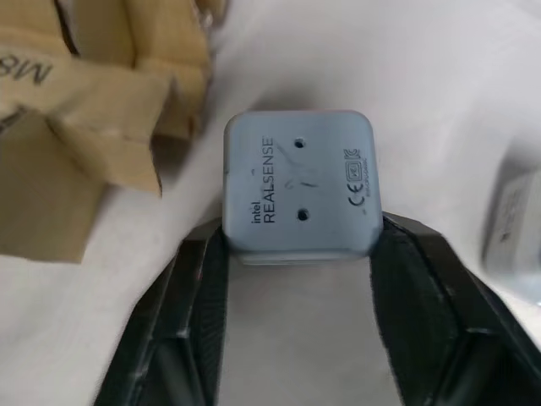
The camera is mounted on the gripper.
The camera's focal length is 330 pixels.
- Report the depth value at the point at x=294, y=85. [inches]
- 4.9 inches
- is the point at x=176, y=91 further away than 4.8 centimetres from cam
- Yes
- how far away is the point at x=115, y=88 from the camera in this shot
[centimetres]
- 7.9 centimetres
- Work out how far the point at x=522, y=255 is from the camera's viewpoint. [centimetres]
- 9.5 centimetres
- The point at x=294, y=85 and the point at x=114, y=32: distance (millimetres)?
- 61 millimetres
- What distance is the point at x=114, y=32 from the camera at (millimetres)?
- 95 millimetres
